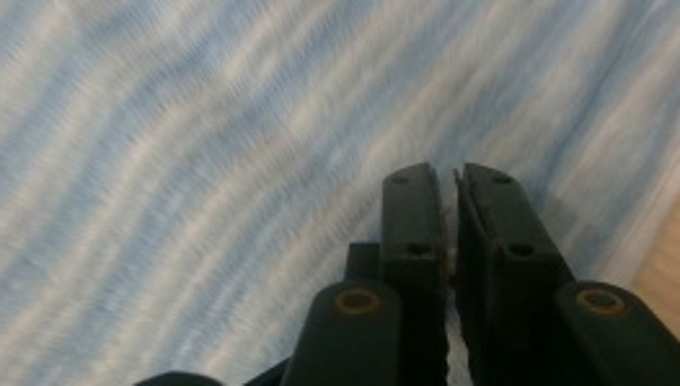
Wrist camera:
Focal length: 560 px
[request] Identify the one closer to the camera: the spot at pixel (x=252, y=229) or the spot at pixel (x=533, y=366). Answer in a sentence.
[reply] The spot at pixel (x=533, y=366) is nearer.
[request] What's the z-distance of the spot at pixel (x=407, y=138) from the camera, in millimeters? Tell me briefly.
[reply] 116 mm or so.
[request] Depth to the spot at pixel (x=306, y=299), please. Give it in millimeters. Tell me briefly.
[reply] Around 103 mm.
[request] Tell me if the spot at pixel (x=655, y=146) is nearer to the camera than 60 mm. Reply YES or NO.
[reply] NO.
